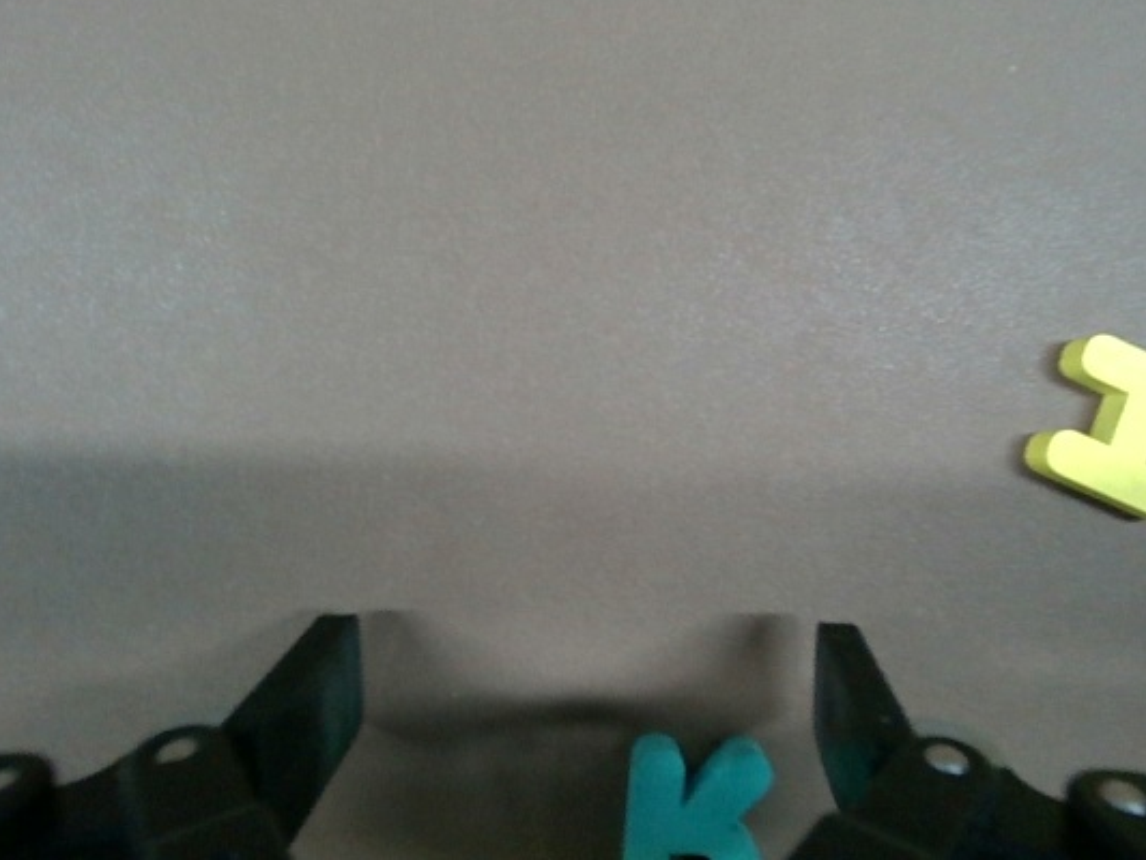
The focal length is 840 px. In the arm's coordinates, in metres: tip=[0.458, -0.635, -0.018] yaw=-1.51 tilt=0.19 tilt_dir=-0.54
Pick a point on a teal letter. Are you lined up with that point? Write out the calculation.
Teal letter: at (674, 818)
Spot straight below the gripper: (588, 668)
Offset right in the picture ≈ 0.015 m
Offset up in the picture ≈ -0.022 m
Picture right, in the arm's axes = (cos(yaw), sin(yaw)) = (cos(-1.51), sin(-1.51)) = (0.061, -0.998)
Picture up, in the arm's axes = (-sin(yaw), cos(yaw)) = (0.998, 0.061)
Move = offset right · picture right + offset up · picture up = 0.015 · (0.061, -0.998) + (-0.022) · (0.998, 0.061) = (-0.021, -0.016) m
New position = tip + move = (0.458, -0.635) + (-0.021, -0.016) = (0.437, -0.651) m
Length of the move = √((-0.021)² + (-0.016)²) = 0.026 m
Lined up (within 0.02 m)? 0.026 ≥ 0.02, so no
